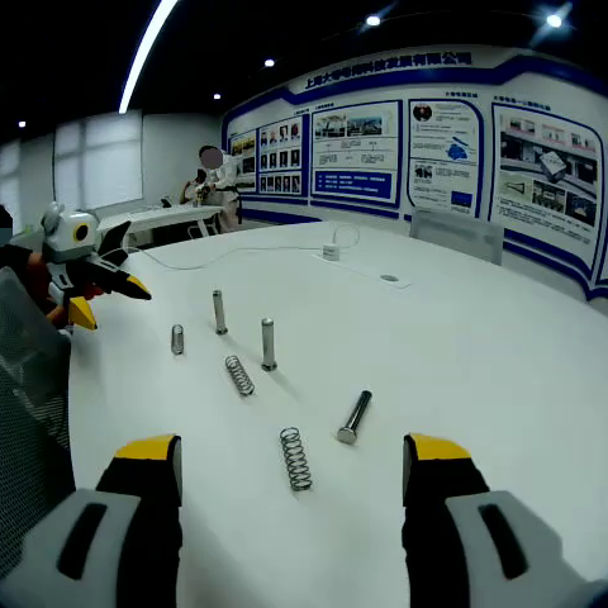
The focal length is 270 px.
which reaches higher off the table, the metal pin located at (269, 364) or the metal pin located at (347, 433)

the metal pin located at (269, 364)

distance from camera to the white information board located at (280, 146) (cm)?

roughly 307.9 cm

